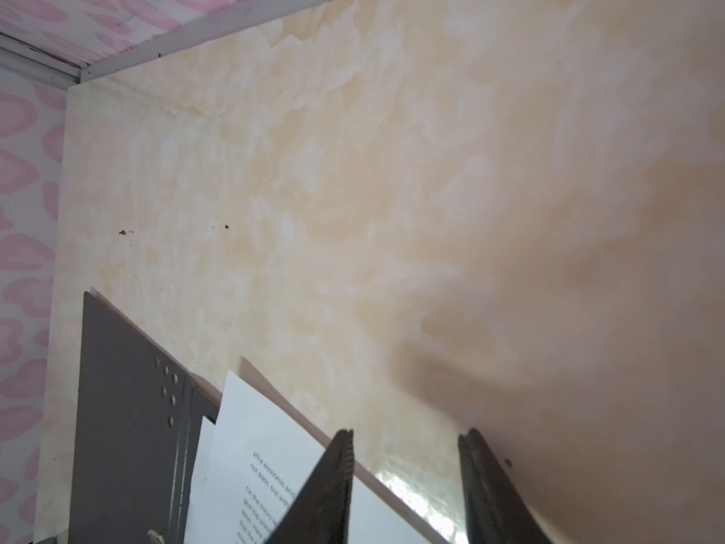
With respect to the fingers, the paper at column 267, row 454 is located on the left.
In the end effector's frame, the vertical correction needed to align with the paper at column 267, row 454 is 6.0 centimeters down.
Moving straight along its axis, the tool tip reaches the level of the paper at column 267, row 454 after 3.9 centimeters.
